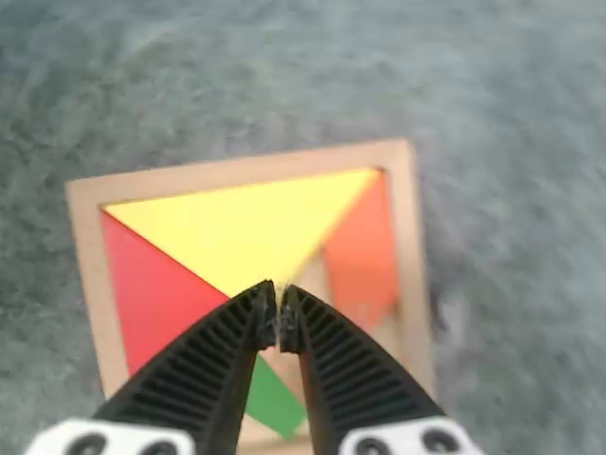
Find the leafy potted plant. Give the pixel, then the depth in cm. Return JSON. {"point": null, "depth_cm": null}
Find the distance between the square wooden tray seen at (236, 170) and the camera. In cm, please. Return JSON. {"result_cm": 16.0}
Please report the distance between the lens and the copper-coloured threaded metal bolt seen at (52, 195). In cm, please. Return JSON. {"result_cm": null}
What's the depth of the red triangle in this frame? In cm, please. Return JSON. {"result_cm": 15.9}
